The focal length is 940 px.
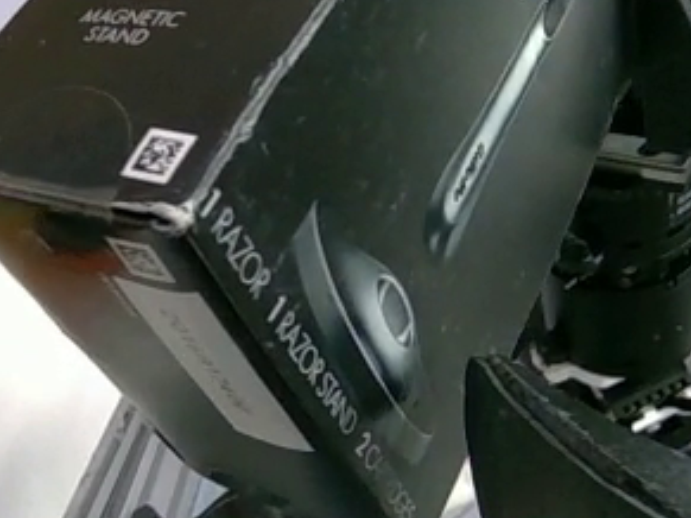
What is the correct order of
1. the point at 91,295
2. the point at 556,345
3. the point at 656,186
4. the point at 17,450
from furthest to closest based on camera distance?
the point at 17,450
the point at 556,345
the point at 656,186
the point at 91,295

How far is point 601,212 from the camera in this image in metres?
0.295

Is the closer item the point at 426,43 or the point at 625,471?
the point at 625,471

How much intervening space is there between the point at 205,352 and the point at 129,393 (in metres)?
0.038

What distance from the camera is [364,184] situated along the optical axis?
0.125 metres

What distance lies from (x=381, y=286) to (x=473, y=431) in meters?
0.032

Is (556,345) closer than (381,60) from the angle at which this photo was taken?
No

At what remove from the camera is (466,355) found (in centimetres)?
16.3

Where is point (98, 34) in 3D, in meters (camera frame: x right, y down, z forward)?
(-0.032, -0.029, 0.119)

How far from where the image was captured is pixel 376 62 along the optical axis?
0.123 m

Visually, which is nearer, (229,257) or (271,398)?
(229,257)

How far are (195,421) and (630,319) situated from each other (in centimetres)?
21.3

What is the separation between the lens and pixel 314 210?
116mm

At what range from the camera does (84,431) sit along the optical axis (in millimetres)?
665

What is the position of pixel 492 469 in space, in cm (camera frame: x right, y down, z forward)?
(2.1, 3.0, 13.8)

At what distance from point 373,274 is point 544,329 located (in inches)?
9.39

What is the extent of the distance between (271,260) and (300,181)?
10mm

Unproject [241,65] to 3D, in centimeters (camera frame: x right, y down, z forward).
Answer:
(-1.2, -2.2, 10.7)

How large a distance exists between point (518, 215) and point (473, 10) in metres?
0.043

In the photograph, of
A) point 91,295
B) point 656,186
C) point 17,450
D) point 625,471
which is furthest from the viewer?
point 17,450

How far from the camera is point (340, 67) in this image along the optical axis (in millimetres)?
116

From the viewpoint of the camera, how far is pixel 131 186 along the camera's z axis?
3.93 inches

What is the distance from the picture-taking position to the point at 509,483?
12.9 centimetres
